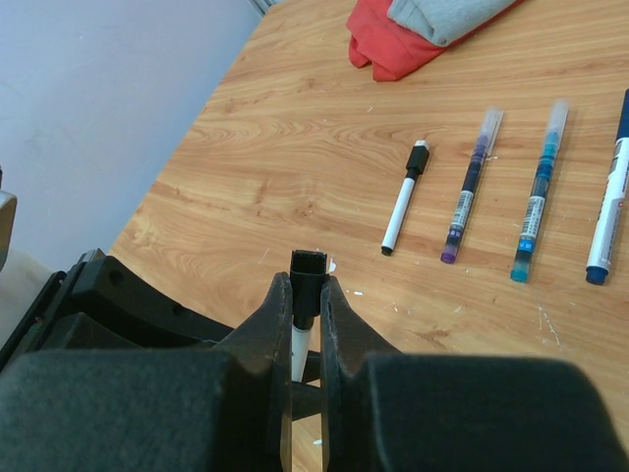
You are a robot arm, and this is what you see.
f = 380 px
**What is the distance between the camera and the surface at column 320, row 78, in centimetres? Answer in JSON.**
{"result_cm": 52.5}

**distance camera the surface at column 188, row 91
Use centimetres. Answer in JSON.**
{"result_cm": 75.9}

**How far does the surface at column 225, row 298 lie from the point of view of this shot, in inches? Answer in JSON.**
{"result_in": 16.3}

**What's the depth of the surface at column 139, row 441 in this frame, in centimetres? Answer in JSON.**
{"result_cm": 3.0}

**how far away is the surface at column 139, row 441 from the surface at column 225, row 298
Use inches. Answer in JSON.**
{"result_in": 15.6}

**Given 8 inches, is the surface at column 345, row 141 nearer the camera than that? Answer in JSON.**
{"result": false}

